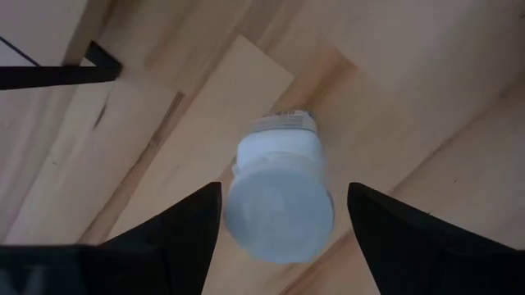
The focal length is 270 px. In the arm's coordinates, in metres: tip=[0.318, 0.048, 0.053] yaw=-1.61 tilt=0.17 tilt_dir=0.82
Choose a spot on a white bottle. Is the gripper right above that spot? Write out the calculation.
White bottle: at (280, 206)
Going straight down, the gripper lands at: (288, 196)
Error right in the image ~ -0.002 m
Error up in the image ~ 0.003 m
Image right, in the arm's axes = (cos(yaw), sin(yaw)) = (cos(-1.61), sin(-1.61)) = (-0.039, -0.999)
Image up, in the arm's axes = (-sin(yaw), cos(yaw)) = (0.999, -0.039)
Move = error right * image right + error up * image up = -0.002 * (-0.039, -0.999) + 0.003 * (0.999, -0.039) = (0.003, 0.002) m
Goal = tip + move = (0.318, 0.048) + (0.003, 0.002) = (0.321, 0.050) m
Length of the move = sqrt(0.003**2 + 0.002**2) = 0.004 m
Lined up (within 0.02 m)? 0.004 < 0.02, so yes
